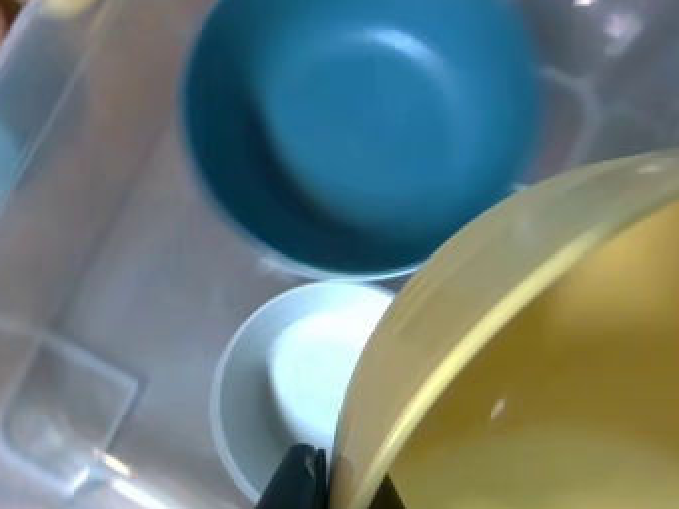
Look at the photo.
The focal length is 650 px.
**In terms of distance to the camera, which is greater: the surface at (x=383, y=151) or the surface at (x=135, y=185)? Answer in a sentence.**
Of the surface at (x=383, y=151) and the surface at (x=135, y=185), the one farther from the camera is the surface at (x=135, y=185).

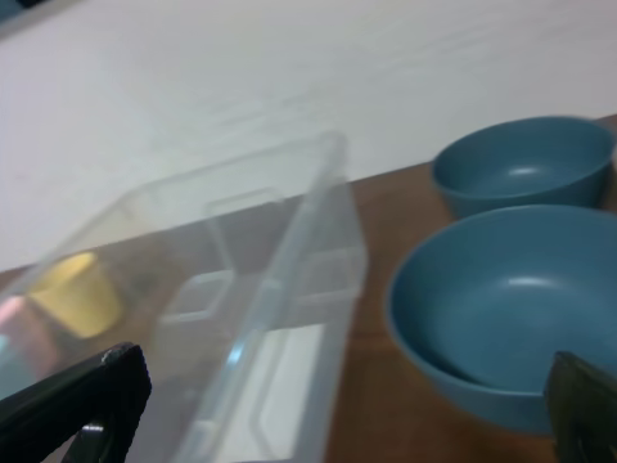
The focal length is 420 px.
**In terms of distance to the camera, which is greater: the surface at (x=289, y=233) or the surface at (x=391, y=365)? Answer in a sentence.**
Of the surface at (x=289, y=233) and the surface at (x=391, y=365), the one farther from the camera is the surface at (x=391, y=365).

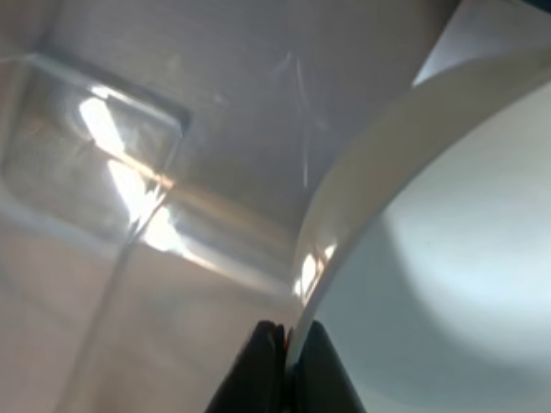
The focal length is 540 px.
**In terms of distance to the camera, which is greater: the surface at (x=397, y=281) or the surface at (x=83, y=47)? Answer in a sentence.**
Of the surface at (x=397, y=281) and the surface at (x=83, y=47), the one farther from the camera is the surface at (x=83, y=47).

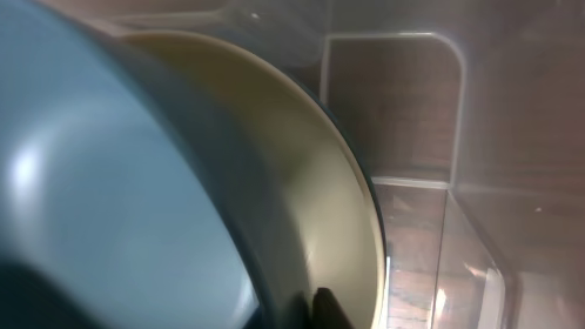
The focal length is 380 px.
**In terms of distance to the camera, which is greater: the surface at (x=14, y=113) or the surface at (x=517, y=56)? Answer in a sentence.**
Of the surface at (x=14, y=113) and the surface at (x=517, y=56), the one farther from the camera is the surface at (x=517, y=56).

